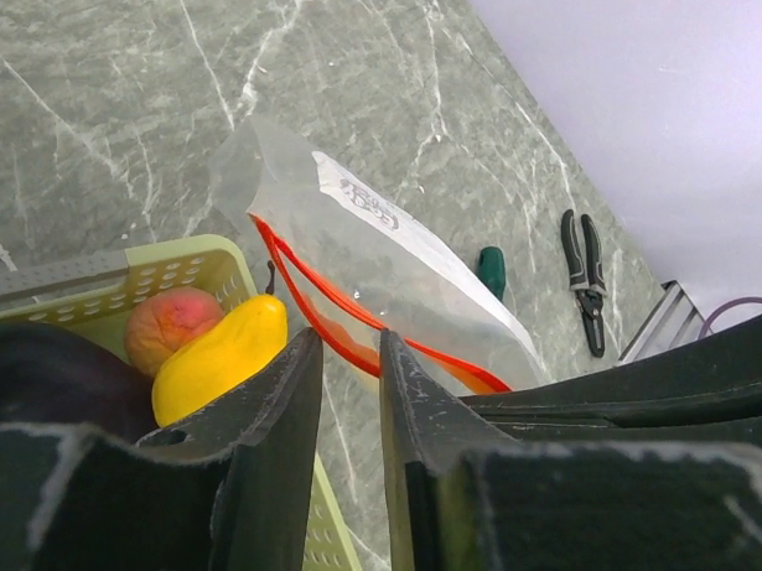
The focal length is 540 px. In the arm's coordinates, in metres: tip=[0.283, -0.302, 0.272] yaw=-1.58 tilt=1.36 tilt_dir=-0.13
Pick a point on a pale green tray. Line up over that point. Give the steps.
Pale green tray: at (36, 287)
Spot straight below the gripper: (173, 445)
Offset right in the image ≈ -0.093 m
Offset up in the image ≈ 0.060 m
Image right, in the arm's axes = (cos(yaw), sin(yaw)) = (cos(-1.58), sin(-1.58)) = (-0.009, -1.000)
Image up, in the arm's axes = (-sin(yaw), cos(yaw)) = (1.000, -0.009)
Move = offset right × image right + offset up × image up = -0.093 × (-0.009, -1.000) + 0.060 × (1.000, -0.009) = (0.061, 0.092) m
Goal = tip + move = (0.283, -0.302) + (0.061, 0.092) = (0.344, -0.210) m
Length of the move = √(0.061² + 0.092²) = 0.110 m
Lined up before moving (within 0.02 m)? 0.110 ≥ 0.02, so no
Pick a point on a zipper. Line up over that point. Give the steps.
Zipper: at (342, 302)
Spot straight below the gripper: (173, 445)
Offset right in the image ≈ 0.000 m
Offset up in the image ≈ 0.013 m
Image right, in the arm's axes = (cos(yaw), sin(yaw)) = (cos(-1.58), sin(-1.58)) = (-0.009, -1.000)
Image up, in the arm's axes = (-sin(yaw), cos(yaw)) = (1.000, -0.009)
Move = offset right × image right + offset up × image up = 0.000 × (-0.009, -1.000) + 0.013 × (1.000, -0.009) = (0.013, 0.000) m
Goal = tip + move = (0.283, -0.302) + (0.013, 0.000) = (0.296, -0.302) m
Length of the move = √(0.013² + 0.000²) = 0.013 m
Lined up before moving (within 0.02 m)? 0.013 < 0.02, so yes
